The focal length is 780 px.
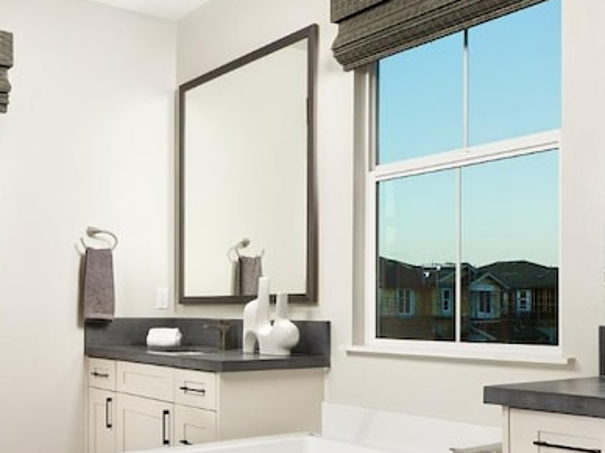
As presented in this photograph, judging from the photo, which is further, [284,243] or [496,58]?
[284,243]

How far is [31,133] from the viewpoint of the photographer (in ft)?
12.0

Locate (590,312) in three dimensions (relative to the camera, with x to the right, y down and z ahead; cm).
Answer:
(82, 27, 251)

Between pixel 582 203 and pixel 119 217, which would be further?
pixel 119 217

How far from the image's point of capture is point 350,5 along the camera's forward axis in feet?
10.7

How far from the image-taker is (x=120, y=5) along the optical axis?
404 cm

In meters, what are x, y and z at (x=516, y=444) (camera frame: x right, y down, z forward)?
(0.51, 0.54, 2.01)

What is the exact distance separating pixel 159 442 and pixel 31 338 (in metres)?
0.88

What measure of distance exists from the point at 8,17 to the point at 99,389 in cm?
183

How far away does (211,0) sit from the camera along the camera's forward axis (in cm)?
406

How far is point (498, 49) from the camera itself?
2932 mm

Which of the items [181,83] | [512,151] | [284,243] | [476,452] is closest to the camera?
[476,452]

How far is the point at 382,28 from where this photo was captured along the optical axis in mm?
3123

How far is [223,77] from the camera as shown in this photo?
3.93 m

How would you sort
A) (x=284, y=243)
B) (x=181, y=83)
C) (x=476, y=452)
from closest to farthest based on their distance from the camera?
1. (x=476, y=452)
2. (x=284, y=243)
3. (x=181, y=83)

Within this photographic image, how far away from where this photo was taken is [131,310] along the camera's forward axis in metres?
3.93

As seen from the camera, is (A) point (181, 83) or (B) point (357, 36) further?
(A) point (181, 83)

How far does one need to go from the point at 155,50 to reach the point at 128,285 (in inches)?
49.3

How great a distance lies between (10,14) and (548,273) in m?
2.62

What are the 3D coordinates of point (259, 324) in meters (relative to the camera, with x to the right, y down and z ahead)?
(-0.19, 0.42, 3.36)

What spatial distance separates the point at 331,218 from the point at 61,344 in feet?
4.74

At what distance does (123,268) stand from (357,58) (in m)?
1.56

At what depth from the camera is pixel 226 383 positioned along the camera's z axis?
2.93m
